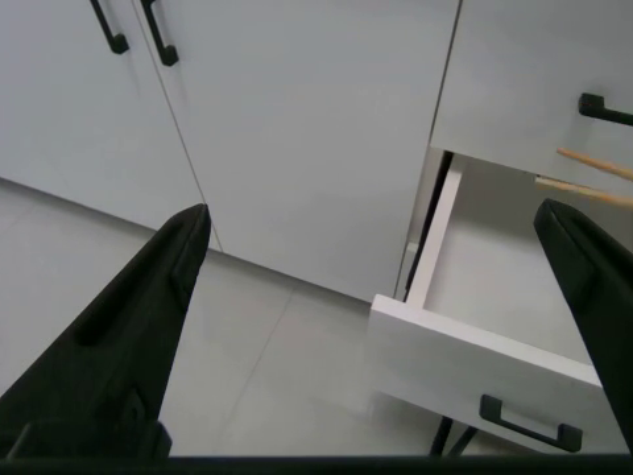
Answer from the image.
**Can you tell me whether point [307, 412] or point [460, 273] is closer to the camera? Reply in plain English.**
Of point [307, 412] and point [460, 273], the shallower in depth is point [460, 273].

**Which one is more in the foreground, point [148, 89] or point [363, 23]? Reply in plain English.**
Of point [148, 89] and point [363, 23], the one in front from the camera's view is point [363, 23].

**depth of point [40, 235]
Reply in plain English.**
From where the picture was taken, point [40, 235] is about 1.143 meters away.

